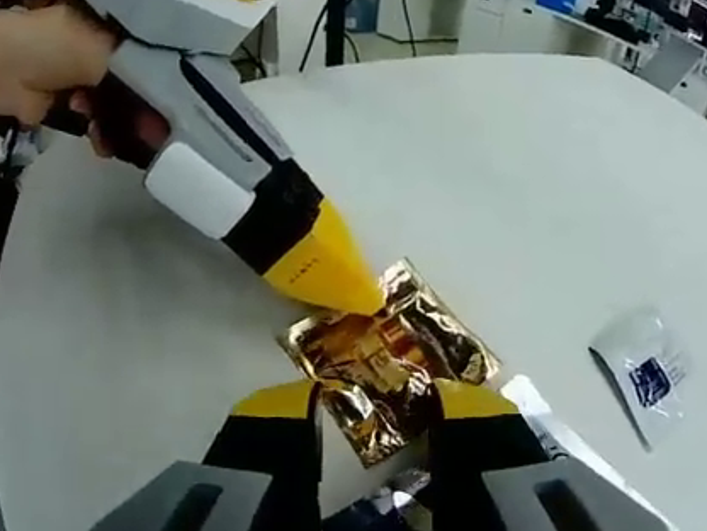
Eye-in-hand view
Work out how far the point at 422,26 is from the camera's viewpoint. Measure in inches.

114.3 inches

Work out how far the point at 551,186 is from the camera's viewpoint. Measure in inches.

9.0 inches

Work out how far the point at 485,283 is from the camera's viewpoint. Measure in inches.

6.6 inches

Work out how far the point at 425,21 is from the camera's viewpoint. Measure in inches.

112.9 inches

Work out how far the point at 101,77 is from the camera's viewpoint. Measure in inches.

3.2 inches

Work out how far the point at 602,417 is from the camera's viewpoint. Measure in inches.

4.6 inches

